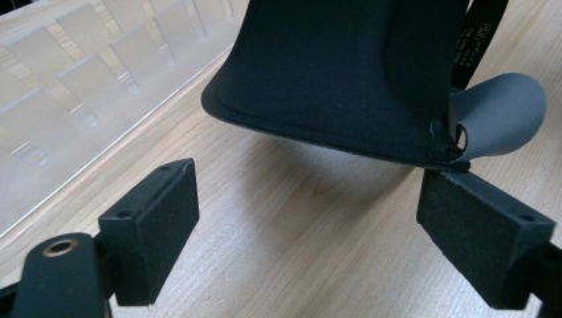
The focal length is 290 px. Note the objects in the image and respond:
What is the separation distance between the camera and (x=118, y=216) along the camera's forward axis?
0.204 ft

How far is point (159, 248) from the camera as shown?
0.073m

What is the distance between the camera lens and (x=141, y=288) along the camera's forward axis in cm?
6.8

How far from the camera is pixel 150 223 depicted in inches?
2.64

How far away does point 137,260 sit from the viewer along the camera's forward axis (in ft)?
0.215

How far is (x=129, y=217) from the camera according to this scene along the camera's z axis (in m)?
0.062

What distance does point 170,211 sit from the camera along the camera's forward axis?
0.076 meters

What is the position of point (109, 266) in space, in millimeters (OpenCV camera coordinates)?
(-37, 23, 62)

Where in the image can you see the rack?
(73,73)

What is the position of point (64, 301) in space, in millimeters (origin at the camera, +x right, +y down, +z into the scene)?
(-36, 24, 48)

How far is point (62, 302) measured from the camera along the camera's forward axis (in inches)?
1.88
